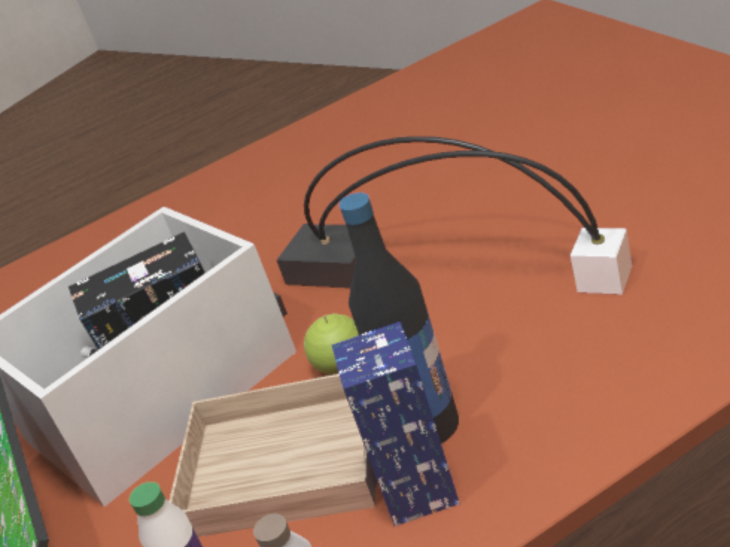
(1) Does the box at x=134, y=288 sit beyond the 2 metres mark from the camera? Reply YES or NO.
Solution: NO
(2) Camera-wise, the spot at x=212, y=428 or the spot at x=677, y=105, which is closer?
Solution: spot at x=212, y=428
(3) is the tray at x=271, y=458 closer than 0.8 metres to the camera
Reply YES or NO.
Solution: NO
(4) depth from camera for the spot at x=279, y=289
(in m) Just the number.
Solution: 1.47
(5) From where this photo was taken, how far away is the spot at x=440, y=473? (in m) Just the number.
Solution: 1.04
(6) I'd like the distance from the camera to the spot at x=581, y=273. (in m) Just the number.
Solution: 1.27
(7) Depth estimate for the spot at x=195, y=185, please. (in m) Just the number.
Solution: 1.80
